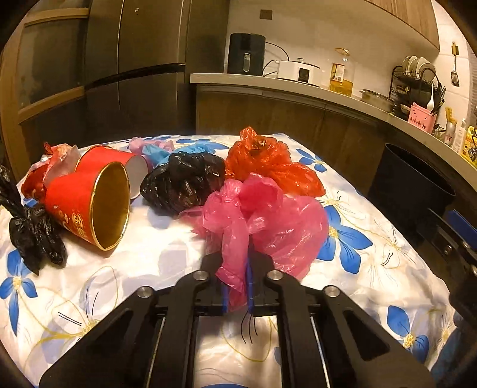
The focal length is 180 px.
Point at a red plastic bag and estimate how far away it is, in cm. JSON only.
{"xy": [269, 164], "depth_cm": 20.8}
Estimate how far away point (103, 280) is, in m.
0.11
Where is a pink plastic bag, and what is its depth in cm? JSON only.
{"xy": [269, 220], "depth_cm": 11.9}
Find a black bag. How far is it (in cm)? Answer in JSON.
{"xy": [184, 182], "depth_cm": 16.4}
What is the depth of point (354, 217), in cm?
21.4
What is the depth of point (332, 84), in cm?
89.9
